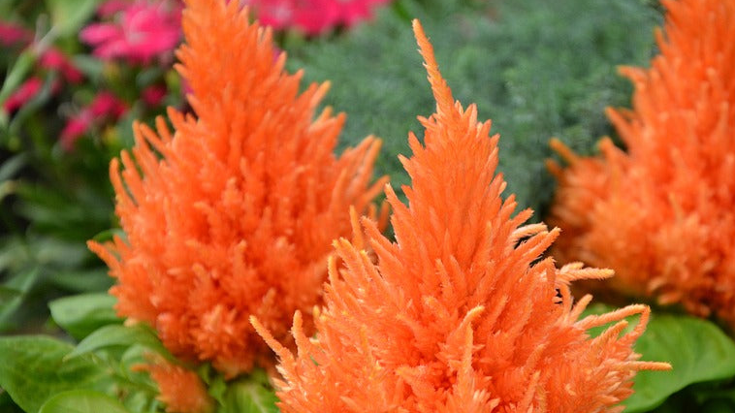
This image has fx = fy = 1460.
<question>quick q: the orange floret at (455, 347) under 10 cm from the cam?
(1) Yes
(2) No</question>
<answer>2</answer>
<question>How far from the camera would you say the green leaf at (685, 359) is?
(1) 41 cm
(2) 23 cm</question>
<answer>1</answer>
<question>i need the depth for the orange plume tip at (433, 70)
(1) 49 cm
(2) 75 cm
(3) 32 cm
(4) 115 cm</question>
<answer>3</answer>
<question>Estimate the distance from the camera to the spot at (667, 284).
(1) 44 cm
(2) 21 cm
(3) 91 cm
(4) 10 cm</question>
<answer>1</answer>
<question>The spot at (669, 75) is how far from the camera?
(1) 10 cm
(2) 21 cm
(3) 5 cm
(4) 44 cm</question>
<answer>4</answer>
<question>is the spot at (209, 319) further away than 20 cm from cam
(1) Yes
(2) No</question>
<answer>1</answer>
